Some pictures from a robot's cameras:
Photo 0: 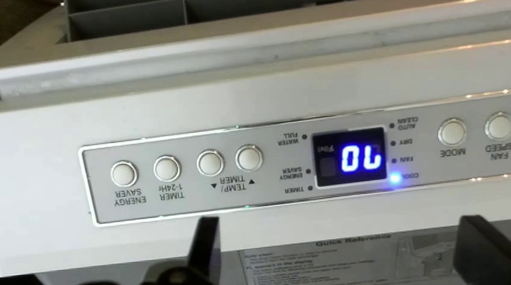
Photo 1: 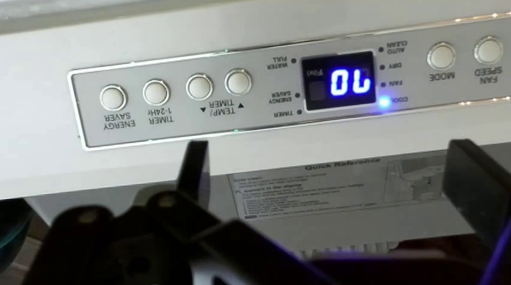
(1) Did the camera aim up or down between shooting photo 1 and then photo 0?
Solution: up
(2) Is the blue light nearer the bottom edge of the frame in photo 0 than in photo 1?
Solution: yes
